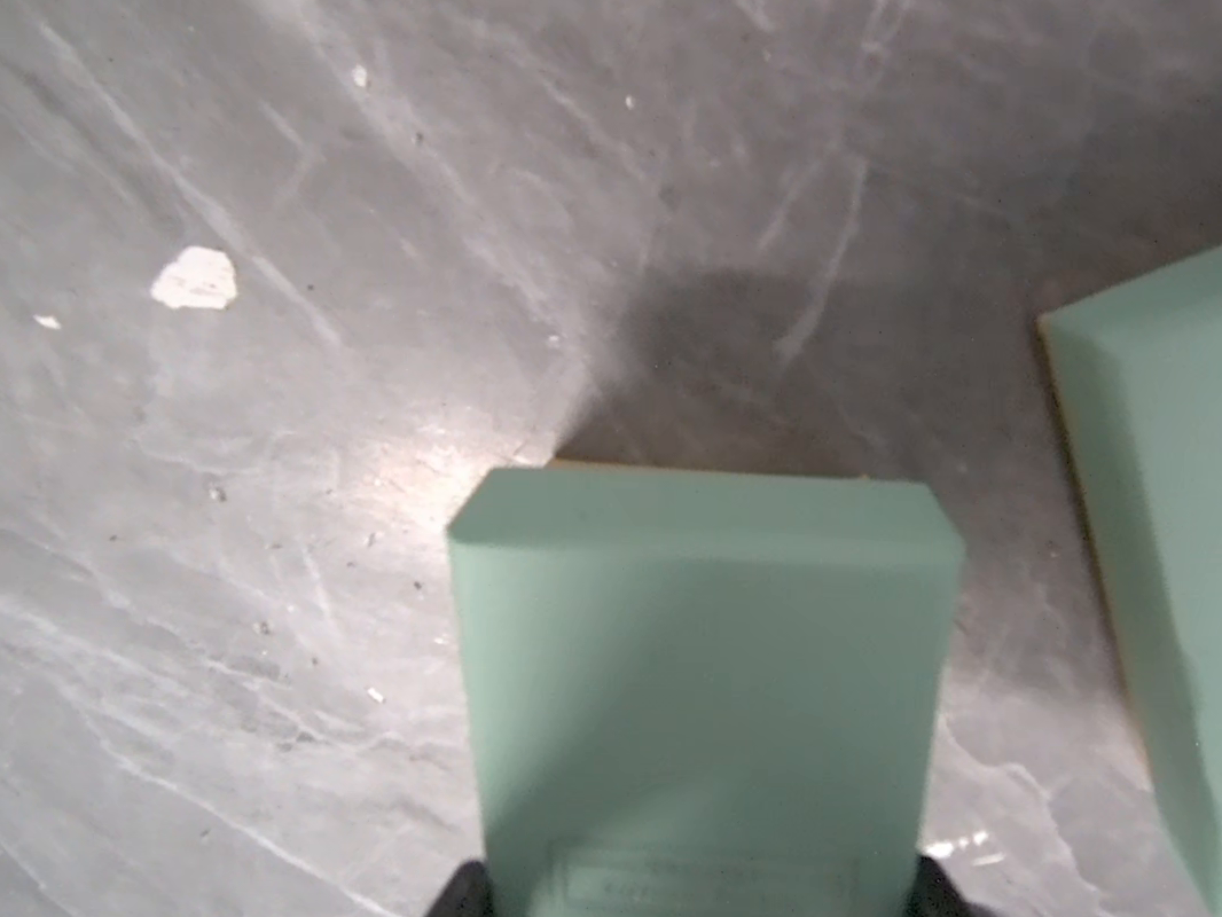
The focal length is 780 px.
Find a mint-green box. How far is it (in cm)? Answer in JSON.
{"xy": [643, 869], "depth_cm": 8.4}
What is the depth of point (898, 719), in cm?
7.7
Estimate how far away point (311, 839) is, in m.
0.147
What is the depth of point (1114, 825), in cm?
13.0
